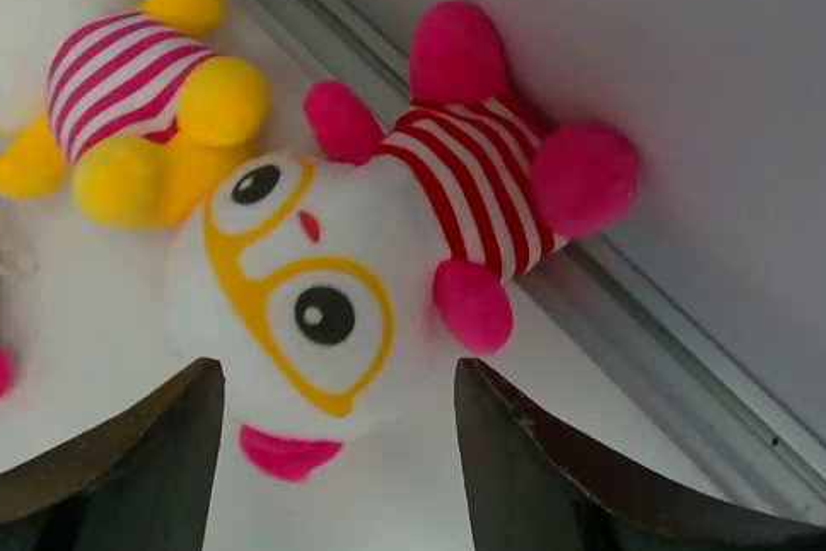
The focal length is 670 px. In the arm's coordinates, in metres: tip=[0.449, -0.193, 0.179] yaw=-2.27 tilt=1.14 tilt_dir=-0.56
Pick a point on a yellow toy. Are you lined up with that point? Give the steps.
Yellow toy: pixel (81, 55)
Where the gripper would land if it went straight down: (422, 404)
Gap right in the image ≈ -0.135 m
Gap up in the image ≈ 0.143 m
Image right, in the arm's axes = (cos(yaw), sin(yaw)) = (cos(-2.27), sin(-2.27)) = (-0.644, -0.765)
Image up, in the arm's axes = (-sin(yaw), cos(yaw)) = (0.765, -0.644)
Move = gap right × image right + gap up × image up = -0.135 × (-0.644, -0.765) + 0.143 × (0.765, -0.644) = (0.196, 0.011) m
Target = tip + move = (0.449, -0.193) + (0.196, 0.011) = (0.645, -0.182) m
Length of the move = √(0.196² + 0.011²) = 0.196 m
Lined up (within 0.02 m)? 0.196 ≥ 0.02, so no
